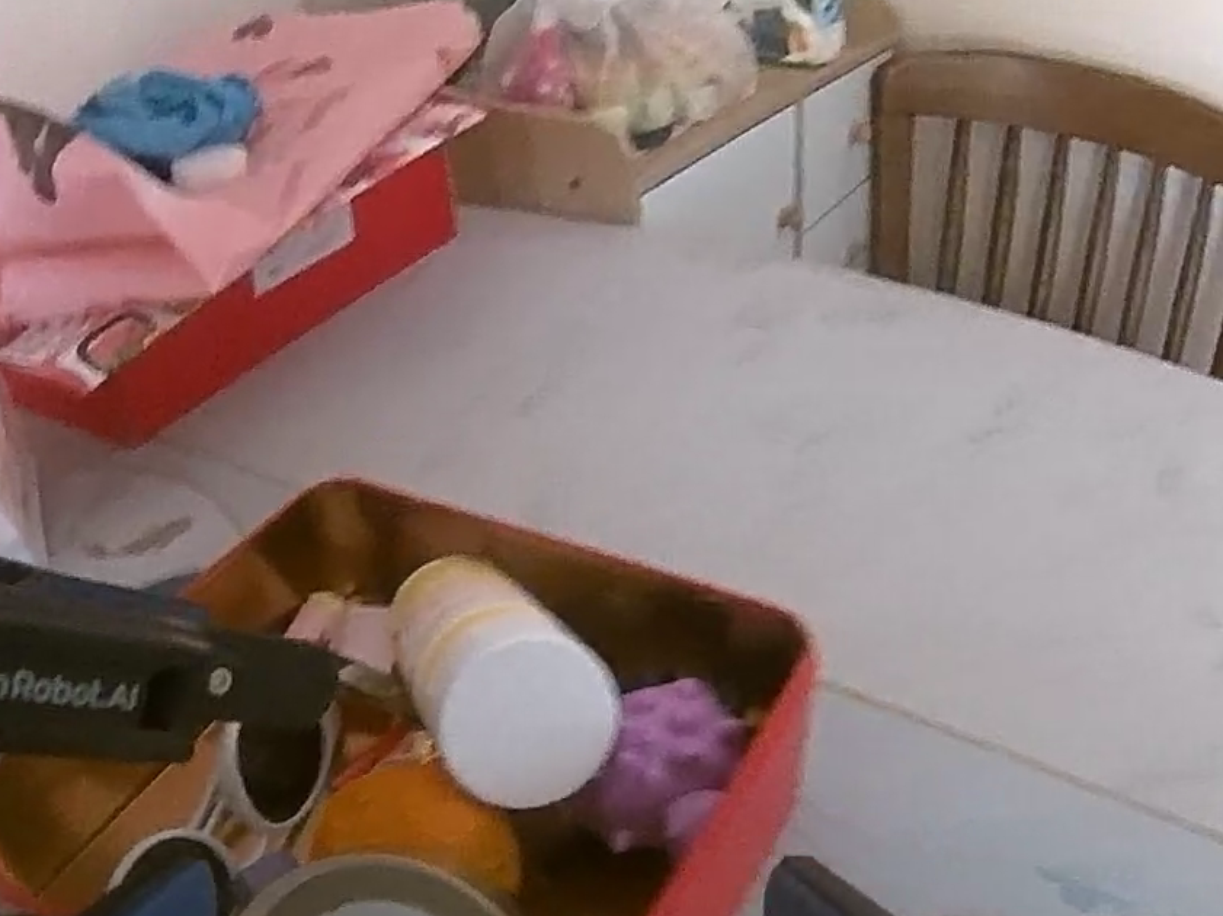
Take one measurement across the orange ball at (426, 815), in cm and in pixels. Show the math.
Physical size ≈ 4.9 cm
Edges: (329, 796), (513, 832)
Apparent size = √((513 − 329)² + (832 − 796)²) = 187 px
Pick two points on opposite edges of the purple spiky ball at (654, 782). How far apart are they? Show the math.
Physical size ≈ 5.2 cm
Edges: (619, 854), (704, 682)
Apparent size = √((704 − 619)² + (854 − 682)²) = 192 px
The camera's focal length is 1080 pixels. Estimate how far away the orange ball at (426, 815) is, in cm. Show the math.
Depth = focal length × physical size / apparent size = 1080 × 4.9 / 187 = 28.3 cm
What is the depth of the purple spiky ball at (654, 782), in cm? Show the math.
Depth = focal length × physical size / apparent size = 1080 × 5.2 / 192 = 29.2 cm
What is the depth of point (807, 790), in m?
0.325
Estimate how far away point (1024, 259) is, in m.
1.020
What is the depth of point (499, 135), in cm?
67.6
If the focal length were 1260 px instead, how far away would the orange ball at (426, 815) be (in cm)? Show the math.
Depth = focal length × physical size / apparent size = 1260 × 4.9 / 187 = 33.0 cm
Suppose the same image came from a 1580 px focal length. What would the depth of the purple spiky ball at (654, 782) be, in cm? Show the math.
Depth = focal length × physical size / apparent size = 1580 × 5.2 / 192 = 42.8 cm
